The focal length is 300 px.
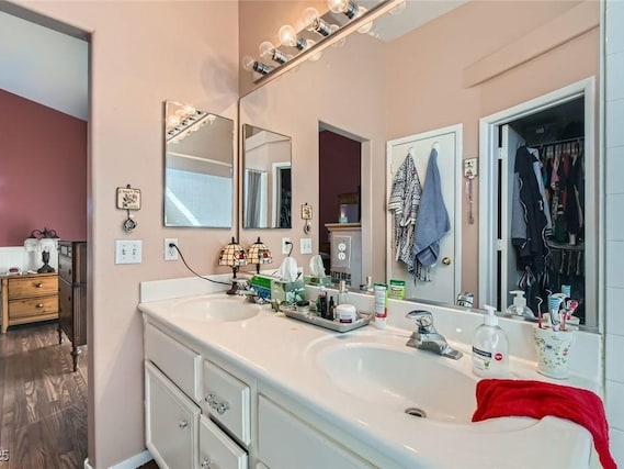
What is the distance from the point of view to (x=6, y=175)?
354 cm

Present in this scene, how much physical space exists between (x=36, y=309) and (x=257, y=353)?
13.7 feet

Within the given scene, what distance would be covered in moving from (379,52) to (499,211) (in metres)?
0.77

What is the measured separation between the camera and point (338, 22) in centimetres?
132

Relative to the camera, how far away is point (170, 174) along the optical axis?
1.52 meters

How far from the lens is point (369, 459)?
544mm

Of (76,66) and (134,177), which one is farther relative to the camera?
(76,66)

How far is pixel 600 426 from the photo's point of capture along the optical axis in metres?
0.56

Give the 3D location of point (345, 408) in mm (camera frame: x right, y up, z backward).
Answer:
(62, -327, -576)

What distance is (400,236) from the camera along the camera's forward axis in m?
1.15

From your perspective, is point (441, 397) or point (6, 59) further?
point (6, 59)

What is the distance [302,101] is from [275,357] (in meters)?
1.31

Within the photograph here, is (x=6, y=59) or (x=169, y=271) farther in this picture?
(x=6, y=59)

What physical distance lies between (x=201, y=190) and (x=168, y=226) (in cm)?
27

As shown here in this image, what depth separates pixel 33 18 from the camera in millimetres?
1185

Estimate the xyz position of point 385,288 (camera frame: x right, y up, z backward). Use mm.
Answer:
(256, -189, -1085)

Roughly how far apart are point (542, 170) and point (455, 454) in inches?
30.0

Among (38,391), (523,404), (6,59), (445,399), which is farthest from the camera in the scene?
(6,59)

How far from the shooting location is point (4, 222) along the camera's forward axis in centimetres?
353

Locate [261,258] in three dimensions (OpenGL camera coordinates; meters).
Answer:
(-0.29, -0.14, -1.73)

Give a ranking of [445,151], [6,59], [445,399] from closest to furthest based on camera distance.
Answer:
[445,399] < [445,151] < [6,59]

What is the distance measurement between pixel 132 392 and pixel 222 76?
172 cm

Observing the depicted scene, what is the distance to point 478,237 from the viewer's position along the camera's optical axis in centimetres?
97
